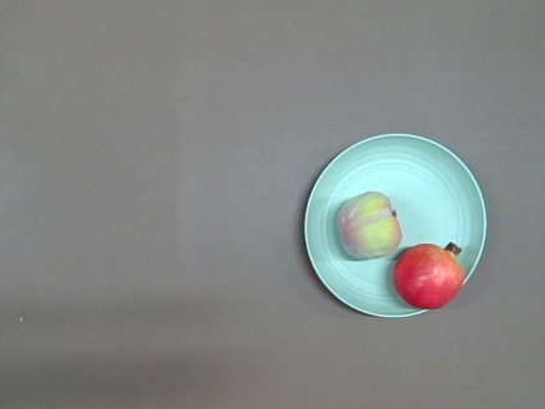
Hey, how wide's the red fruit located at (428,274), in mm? The true width of the red fruit located at (428,274) is 81 mm.
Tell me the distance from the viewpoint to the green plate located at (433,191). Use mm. In camera coordinates, the green plate located at (433,191) has a depth of 617 mm.
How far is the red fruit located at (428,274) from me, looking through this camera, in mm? From the viewpoint of this photo, the red fruit located at (428,274) is 563 mm away.
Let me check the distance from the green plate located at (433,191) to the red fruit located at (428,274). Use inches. The segment joining the green plate located at (433,191) and the red fruit located at (428,274) has a length of 4.8 in.
